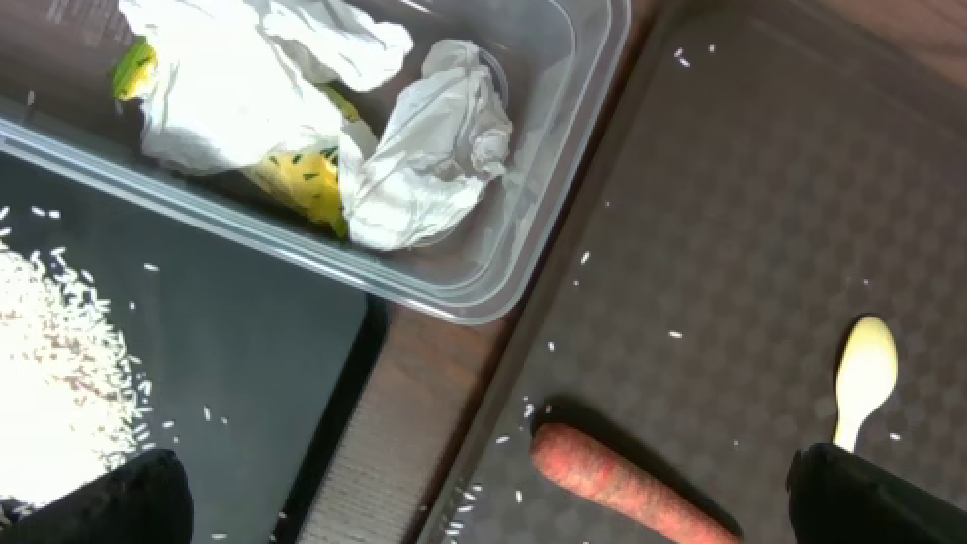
- TCP lateral offset to the white tissue at [412, 190]: Left: 2.9 cm.
- approach-axis distance from the fingertips to the white tissue at [412, 190]: 17.4 cm.
